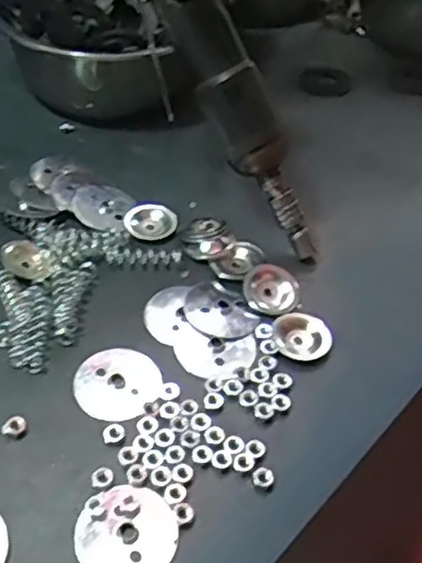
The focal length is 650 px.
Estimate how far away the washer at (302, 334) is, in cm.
38.1
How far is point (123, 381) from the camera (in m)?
0.356
